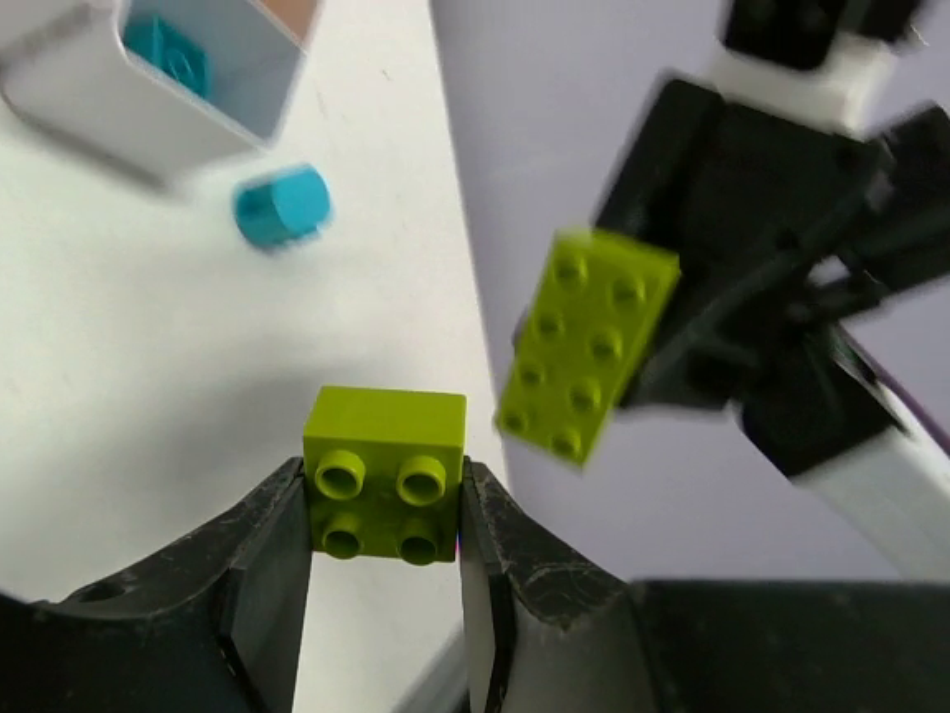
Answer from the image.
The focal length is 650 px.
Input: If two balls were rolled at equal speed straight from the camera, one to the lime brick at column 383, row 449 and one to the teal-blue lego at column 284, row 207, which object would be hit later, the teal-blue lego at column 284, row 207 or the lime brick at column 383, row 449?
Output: The teal-blue lego.
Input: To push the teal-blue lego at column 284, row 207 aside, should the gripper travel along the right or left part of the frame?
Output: Left.
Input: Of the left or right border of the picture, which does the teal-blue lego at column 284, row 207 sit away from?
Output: Right.
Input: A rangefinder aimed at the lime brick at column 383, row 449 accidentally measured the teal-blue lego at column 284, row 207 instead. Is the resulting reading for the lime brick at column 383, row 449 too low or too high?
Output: Too high.
